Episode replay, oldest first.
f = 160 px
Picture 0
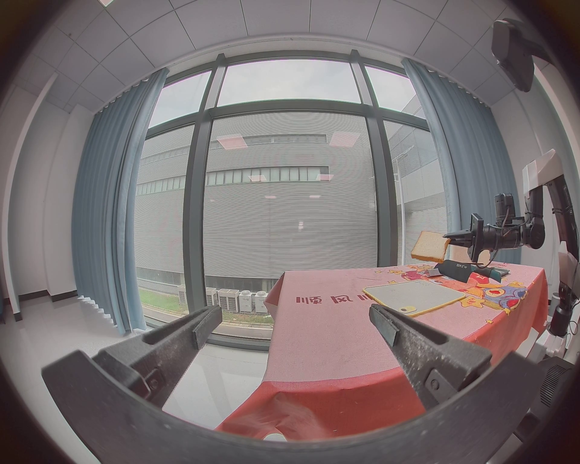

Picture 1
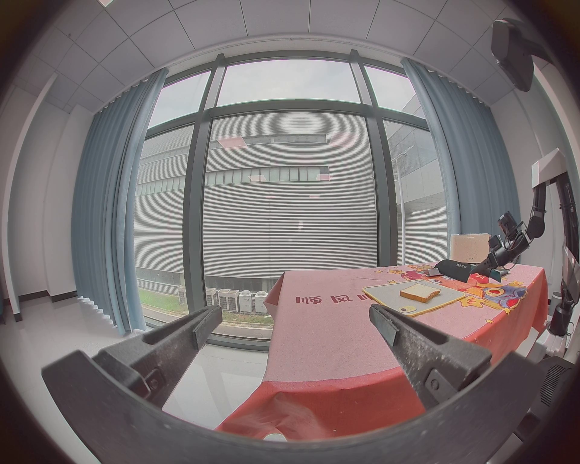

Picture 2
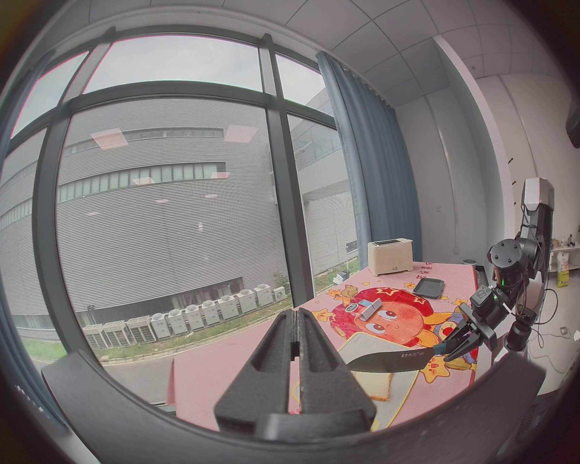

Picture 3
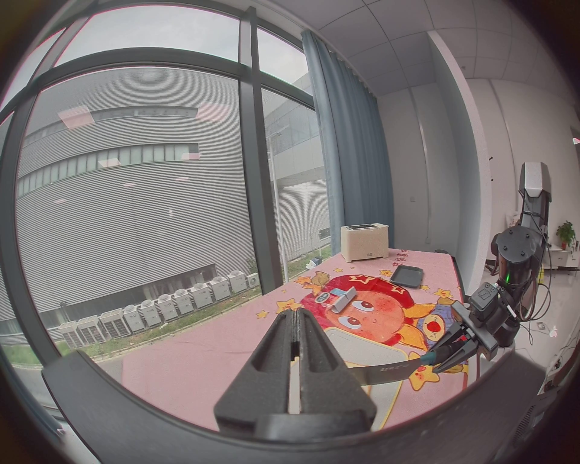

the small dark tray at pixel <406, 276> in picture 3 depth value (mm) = 515
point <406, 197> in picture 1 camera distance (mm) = 1106
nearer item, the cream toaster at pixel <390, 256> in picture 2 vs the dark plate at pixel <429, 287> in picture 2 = dark plate
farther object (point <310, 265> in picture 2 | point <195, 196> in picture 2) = point <310, 265> in picture 2
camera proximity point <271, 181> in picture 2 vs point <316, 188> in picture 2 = point <271, 181> in picture 2
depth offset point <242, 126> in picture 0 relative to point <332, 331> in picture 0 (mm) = 938
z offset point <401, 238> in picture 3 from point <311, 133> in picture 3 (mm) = 1378
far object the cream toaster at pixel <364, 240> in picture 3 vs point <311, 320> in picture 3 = cream toaster at pixel <364, 240> in picture 3
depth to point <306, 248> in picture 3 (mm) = 1258
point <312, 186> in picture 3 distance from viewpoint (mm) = 1256
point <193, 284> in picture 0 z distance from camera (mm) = 1011
